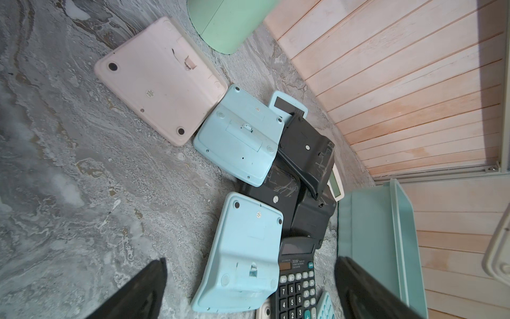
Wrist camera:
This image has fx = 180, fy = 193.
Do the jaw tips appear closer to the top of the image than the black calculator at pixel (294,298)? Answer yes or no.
Yes.
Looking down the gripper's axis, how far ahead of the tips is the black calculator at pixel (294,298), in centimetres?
10.8 cm.
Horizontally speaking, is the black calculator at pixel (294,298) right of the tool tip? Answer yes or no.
Yes.
